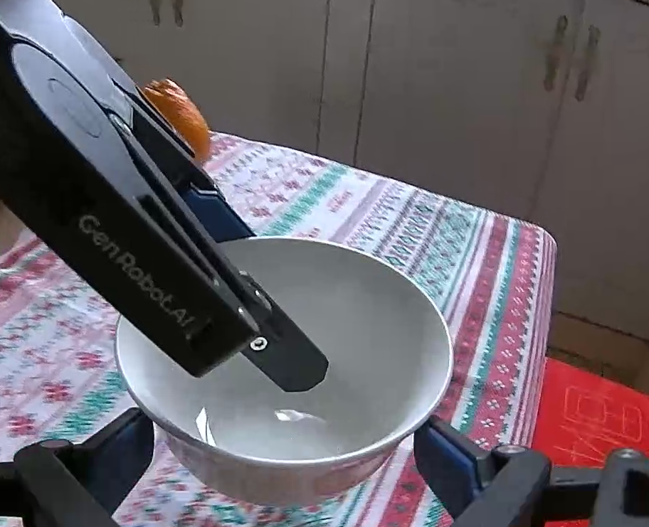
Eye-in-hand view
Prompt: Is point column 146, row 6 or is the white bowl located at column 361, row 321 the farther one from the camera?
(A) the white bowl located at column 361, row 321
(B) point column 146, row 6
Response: (B)

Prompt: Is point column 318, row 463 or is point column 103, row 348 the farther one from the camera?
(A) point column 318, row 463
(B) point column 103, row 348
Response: (B)

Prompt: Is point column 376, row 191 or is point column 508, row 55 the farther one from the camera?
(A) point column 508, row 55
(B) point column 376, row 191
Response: (A)

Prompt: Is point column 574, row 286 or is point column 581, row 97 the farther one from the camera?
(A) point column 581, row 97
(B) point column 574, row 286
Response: (B)

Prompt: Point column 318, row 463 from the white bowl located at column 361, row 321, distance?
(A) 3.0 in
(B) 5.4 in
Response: (A)

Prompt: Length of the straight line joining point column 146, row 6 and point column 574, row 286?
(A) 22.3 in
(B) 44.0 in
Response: (B)

